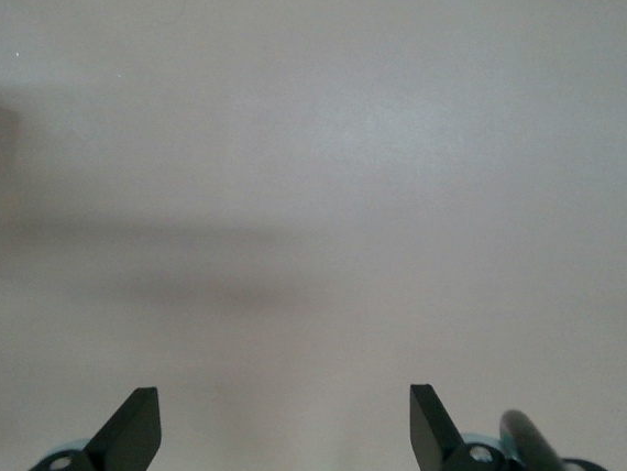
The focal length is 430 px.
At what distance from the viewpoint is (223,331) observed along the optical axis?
2.091 feet

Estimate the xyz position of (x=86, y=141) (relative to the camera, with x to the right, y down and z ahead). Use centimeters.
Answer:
(-32.2, -13.3, 59.9)

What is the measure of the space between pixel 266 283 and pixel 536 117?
0.446 meters

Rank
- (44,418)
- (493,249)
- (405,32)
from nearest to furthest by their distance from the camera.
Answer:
1. (405,32)
2. (493,249)
3. (44,418)

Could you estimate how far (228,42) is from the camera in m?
0.577

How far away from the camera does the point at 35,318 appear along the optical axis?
2.093ft

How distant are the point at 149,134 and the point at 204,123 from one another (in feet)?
0.262

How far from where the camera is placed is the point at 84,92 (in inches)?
23.18

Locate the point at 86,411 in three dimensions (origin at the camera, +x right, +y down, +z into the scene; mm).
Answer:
(-356, 275, 659)

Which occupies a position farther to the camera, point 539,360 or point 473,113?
point 539,360

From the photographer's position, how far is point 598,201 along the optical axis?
603mm

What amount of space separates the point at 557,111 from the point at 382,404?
49.4 cm

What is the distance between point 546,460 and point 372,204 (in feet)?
1.686

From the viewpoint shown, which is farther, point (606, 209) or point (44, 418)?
point (44, 418)

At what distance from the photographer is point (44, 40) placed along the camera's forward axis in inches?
22.79

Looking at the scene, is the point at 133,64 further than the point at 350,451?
No

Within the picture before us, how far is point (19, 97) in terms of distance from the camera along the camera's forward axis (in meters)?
0.590

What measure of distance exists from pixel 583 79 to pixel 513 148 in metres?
0.129

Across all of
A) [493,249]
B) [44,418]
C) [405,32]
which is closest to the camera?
[405,32]

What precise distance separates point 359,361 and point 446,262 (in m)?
0.197

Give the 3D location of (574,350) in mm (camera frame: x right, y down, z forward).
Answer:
(394, 174, 636)

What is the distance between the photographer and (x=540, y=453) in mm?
111

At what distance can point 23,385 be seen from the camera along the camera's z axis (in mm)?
653
